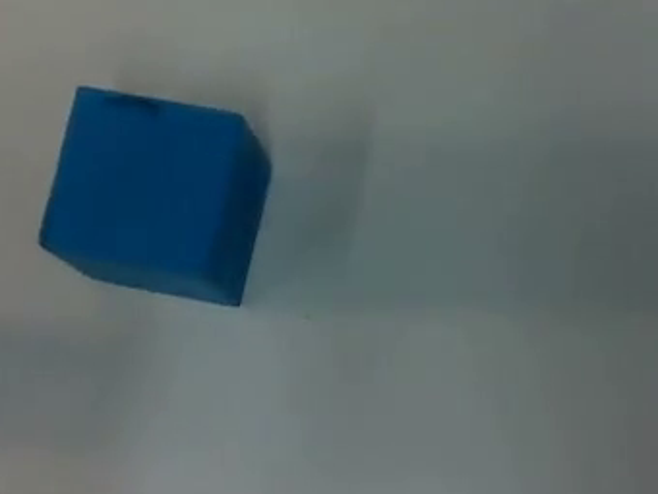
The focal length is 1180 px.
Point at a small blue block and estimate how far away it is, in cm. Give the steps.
Pixel: (159, 188)
Edges: (57, 172), (259, 217)
Size in pixels = sqrt((259 - 57)^2 + (217 - 172)^2) = 207 px
Real size: about 6.2 cm
Distance = focal length * real size / size in pixels = 1180 * 6.2 / 207 = 35.3 cm
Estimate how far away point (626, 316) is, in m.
0.36
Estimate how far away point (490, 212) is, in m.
0.37
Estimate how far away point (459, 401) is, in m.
0.36
